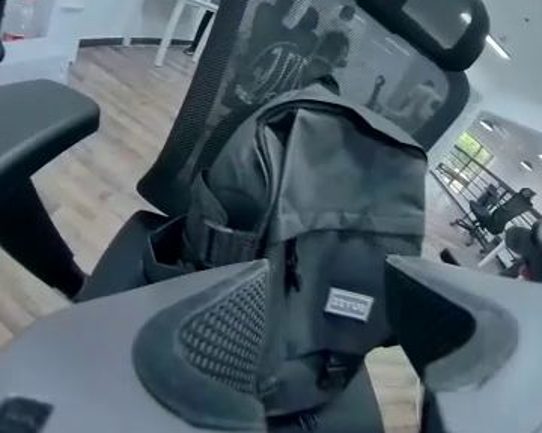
The bag at (339, 203) is how far from the surface at (128, 197), in centimeters? A rough figure will do. Tell me briefly.

Looks like 108 centimetres.

How much distance lies between the surface at (419, 59) and the surface at (282, 112), point to point, in centimeters? A rough figure will do. Tell me briefly.

Estimated: 33 centimetres.

From the camera, how far is the surface at (282, 112), in centimeters? A rough figure will do. Tell me briefly.

About 21 centimetres.

From where this photo was taken, how far away is the bag at (339, 203), in centimeters? A rough figure will do. Tell me briefly.

23 centimetres or so.

